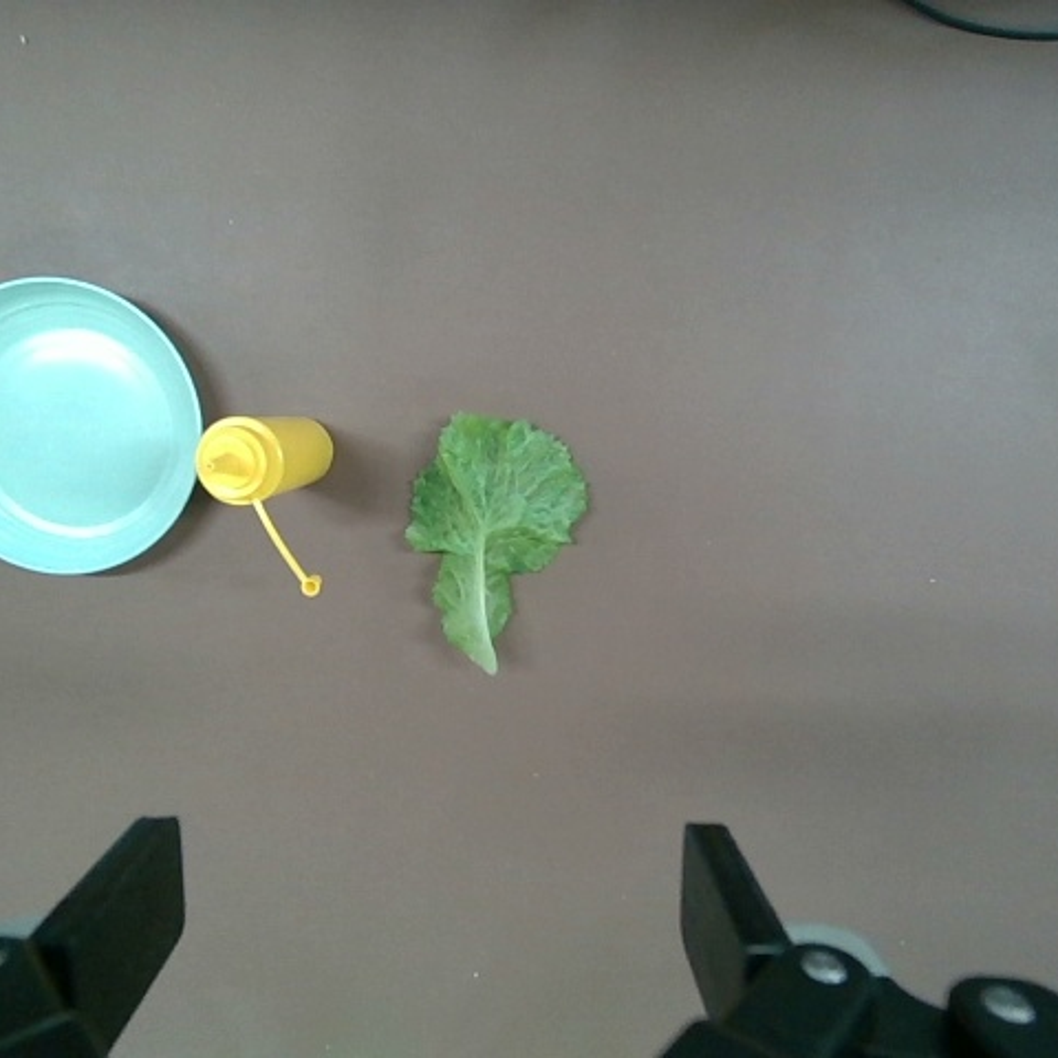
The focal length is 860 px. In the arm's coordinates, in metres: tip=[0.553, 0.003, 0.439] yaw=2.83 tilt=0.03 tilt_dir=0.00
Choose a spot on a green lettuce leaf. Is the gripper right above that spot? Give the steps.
Green lettuce leaf: at (492, 503)
Spot straight below the gripper: (491, 543)
Gap right in the image ≈ 0.002 m
Gap up in the image ≈ 0.028 m
Image right, in the arm's axes = (cos(yaw), sin(yaw)) = (cos(2.83), sin(2.83)) = (-0.952, 0.307)
Image up, in the arm's axes = (-sin(yaw), cos(yaw)) = (-0.307, -0.952)
Move = gap right · image right + gap up · image up = 0.002 · (-0.952, 0.307) + 0.028 · (-0.307, -0.952) = (-0.010, -0.026) m
New position = tip + move = (0.553, 0.003) + (-0.010, -0.026) = (0.543, -0.023) m
Length of the move = √((-0.010)² + (-0.026)²) = 0.028 m
Lined up (within 0.02 m)? 0.028 ≥ 0.02, so no
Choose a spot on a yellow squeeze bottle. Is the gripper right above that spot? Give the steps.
Yellow squeeze bottle: at (270, 459)
Spot straight below the gripper: (491, 543)
Gap right in the image ≈ -0.113 m
Gap up in the image ≈ 0.064 m
Image right, in the arm's axes = (cos(yaw), sin(yaw)) = (cos(2.83), sin(2.83)) = (-0.952, 0.307)
Image up, in the arm's axes = (-sin(yaw), cos(yaw)) = (-0.307, -0.952)
Move = gap right · image right + gap up · image up = -0.113 · (-0.952, 0.307) + 0.064 · (-0.307, -0.952) = (0.088, -0.096) m
New position = tip + move = (0.553, 0.003) + (0.088, -0.096) = (0.641, -0.093) m
Length of the move = √(0.088² + (-0.096)²) = 0.130 m
Lined up (within 0.02 m)? 0.130 ≥ 0.02, so no
